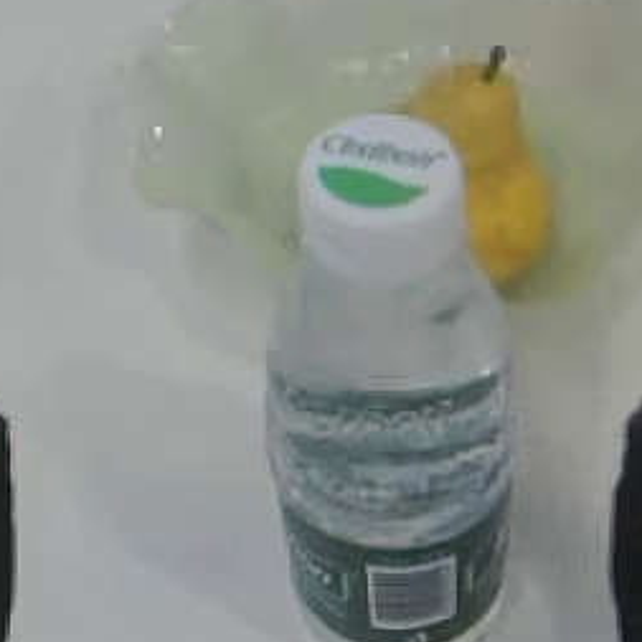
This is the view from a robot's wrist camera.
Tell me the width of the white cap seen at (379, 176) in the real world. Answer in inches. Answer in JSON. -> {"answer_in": 1.2}
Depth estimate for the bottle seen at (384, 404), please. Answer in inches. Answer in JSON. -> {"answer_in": 10.2}
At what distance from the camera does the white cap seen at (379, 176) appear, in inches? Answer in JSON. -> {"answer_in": 9.3}
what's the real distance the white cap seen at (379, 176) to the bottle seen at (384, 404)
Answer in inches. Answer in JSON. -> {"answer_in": 2.1}
